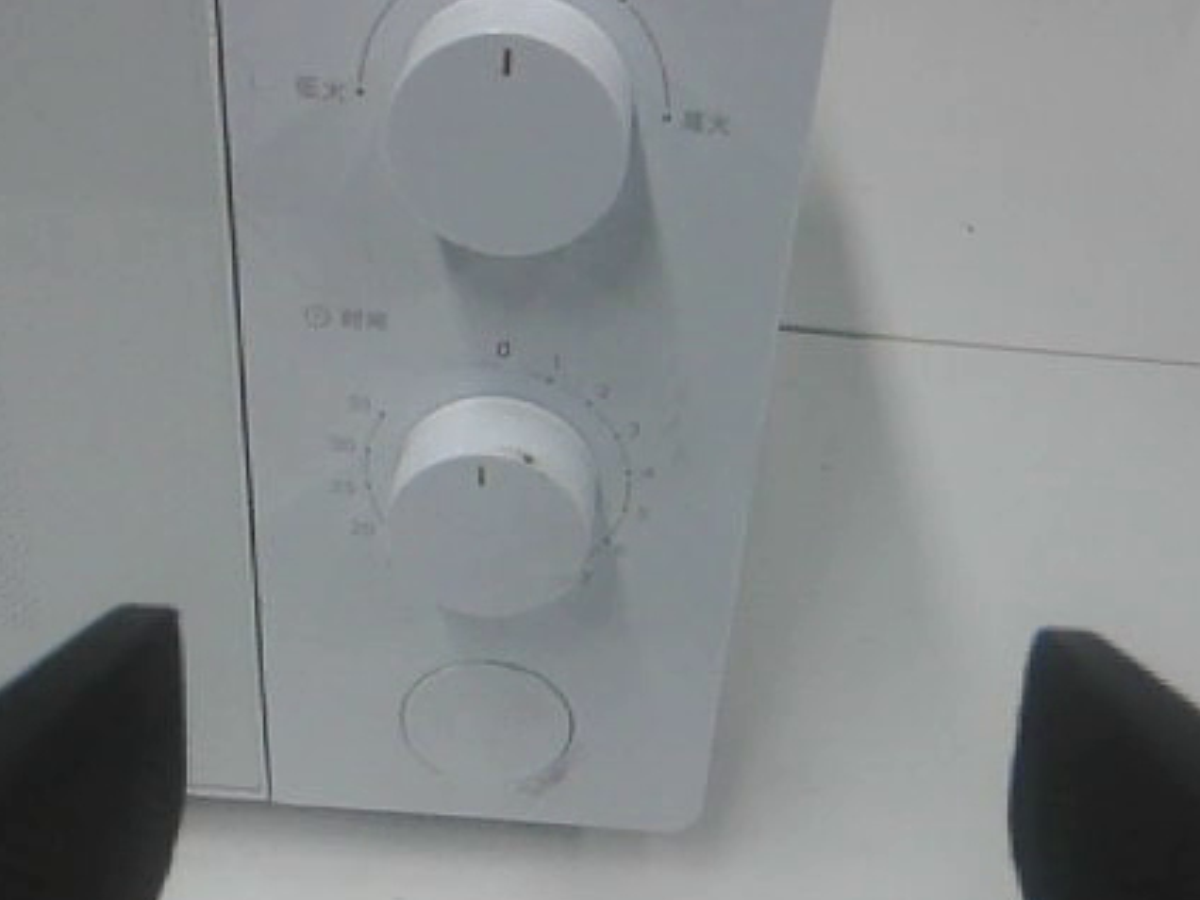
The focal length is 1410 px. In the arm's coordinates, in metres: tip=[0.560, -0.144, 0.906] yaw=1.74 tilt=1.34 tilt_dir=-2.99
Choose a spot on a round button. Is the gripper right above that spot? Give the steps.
Round button: pixel (491, 723)
Going straight down, the gripper lands: below the picture
Error right in the picture ≈ -0.012 m
Error up in the picture ≈ 0.115 m
Picture right, in the arm's axes = (cos(yaw), sin(yaw)) = (cos(1.74), sin(1.74)) = (-0.168, 0.986)
Picture up, in the arm's axes = (-sin(yaw), cos(yaw)) = (-0.986, -0.168)
Move = error right × picture right + error up × picture up = -0.012 × (-0.168, 0.986) + 0.115 × (-0.986, -0.168) = (-0.111, -0.031) m
Goal = tip + move = (0.560, -0.144) + (-0.111, -0.031) = (0.449, -0.175) m
Distance to move = √((-0.111)² + (-0.031)²) = 0.115 m
Lined up (within 0.02 m)? 0.115 ≥ 0.02, so no
